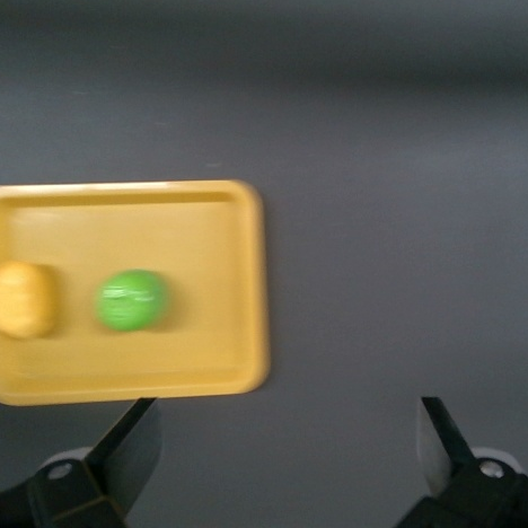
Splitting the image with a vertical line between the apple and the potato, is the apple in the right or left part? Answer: right
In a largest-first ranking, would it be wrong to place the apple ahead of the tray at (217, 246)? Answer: yes
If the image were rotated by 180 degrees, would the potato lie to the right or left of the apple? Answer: right
